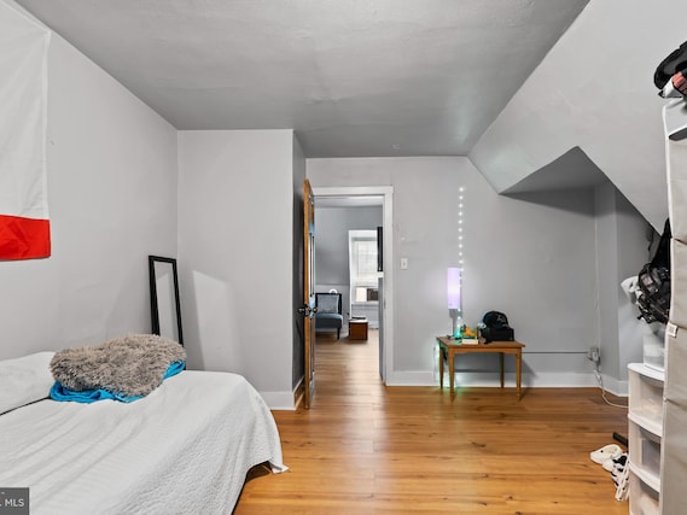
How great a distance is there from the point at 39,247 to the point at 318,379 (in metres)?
3.29

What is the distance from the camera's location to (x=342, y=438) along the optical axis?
9.72 ft

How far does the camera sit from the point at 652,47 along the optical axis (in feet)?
5.89

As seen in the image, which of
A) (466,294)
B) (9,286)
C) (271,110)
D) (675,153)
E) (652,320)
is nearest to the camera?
(675,153)

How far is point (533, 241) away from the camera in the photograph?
449cm

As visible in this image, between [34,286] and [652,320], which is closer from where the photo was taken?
[34,286]

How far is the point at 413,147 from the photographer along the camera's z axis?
13.8 feet

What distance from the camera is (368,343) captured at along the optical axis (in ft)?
23.4

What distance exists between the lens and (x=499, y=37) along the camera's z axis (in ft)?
7.27

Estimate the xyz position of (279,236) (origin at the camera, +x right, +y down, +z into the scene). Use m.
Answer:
(-0.56, -0.18, 3.64)

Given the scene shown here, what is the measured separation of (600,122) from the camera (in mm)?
2365

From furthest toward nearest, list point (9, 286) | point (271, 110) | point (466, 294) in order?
point (466, 294)
point (271, 110)
point (9, 286)

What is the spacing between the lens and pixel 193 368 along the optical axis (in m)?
3.62

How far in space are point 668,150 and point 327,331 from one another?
6.77 metres

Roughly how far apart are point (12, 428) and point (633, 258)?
4.71 metres

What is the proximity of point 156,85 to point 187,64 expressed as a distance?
42 cm

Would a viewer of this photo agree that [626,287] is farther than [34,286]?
Yes

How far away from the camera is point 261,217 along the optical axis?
3657 mm

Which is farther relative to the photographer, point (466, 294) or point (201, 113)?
point (466, 294)

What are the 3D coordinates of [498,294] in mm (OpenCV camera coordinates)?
(1615, 392, 4476)

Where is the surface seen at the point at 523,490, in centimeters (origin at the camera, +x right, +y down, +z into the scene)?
(96, 125, 229)

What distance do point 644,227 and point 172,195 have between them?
430cm

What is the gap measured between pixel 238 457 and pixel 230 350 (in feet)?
5.64
